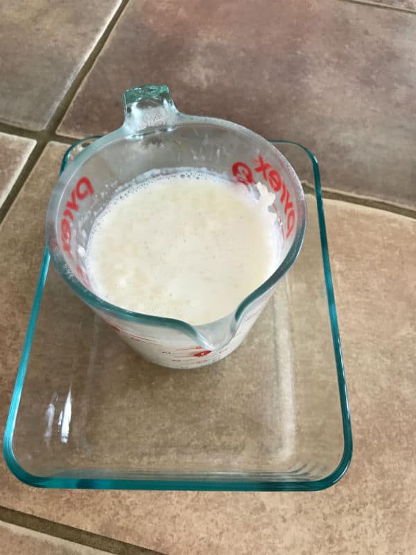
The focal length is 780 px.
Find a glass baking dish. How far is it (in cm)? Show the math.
Location: (186, 409)
Endpoints: (6, 426), (342, 359)
Apparent size = sqrt((342 - 6)^2 + (426 - 359)^2) = 343 px
Real size: about 18.1 cm
Depth = focal length * real size / apparent size = 780 * 18.1 / 343 = 41.2 cm
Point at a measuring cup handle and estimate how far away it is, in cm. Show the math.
Location: (148, 108)
Endpoints: (124, 109), (175, 106)
Apparent size = sqrt((175 - 124)^2 + (109 - 106)^2) = 51 px
Real size: about 2.7 cm
Depth = focal length * real size / apparent size = 780 * 2.7 / 51 = 41.3 cm
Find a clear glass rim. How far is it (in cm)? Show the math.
Location: (150, 318)
Endpoints: (46, 230), (302, 236)
Apparent size = sqrt((302 - 46)^2 + (236 - 230)^2) = 256 px
Real size: about 11.7 cm
Depth = focal length * real size / apparent size = 780 * 11.7 / 256 = 35.6 cm
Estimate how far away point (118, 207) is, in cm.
43.3
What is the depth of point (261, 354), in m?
0.429
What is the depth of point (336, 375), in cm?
40.7
